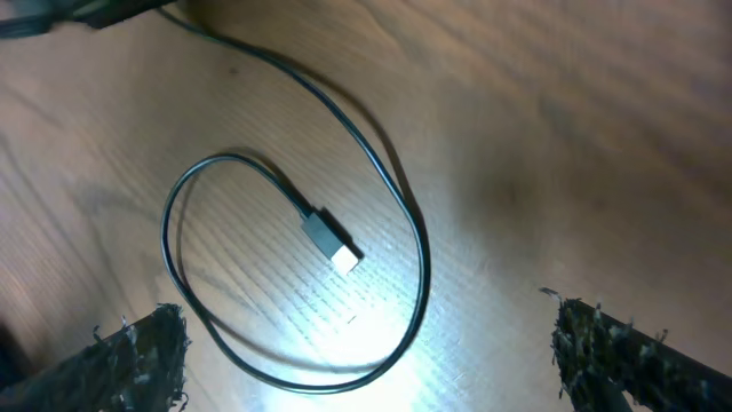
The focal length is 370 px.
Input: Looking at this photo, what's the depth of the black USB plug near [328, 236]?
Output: Its depth is about 21.6 centimetres.
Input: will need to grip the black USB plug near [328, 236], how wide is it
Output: Probably around 1.8 centimetres.
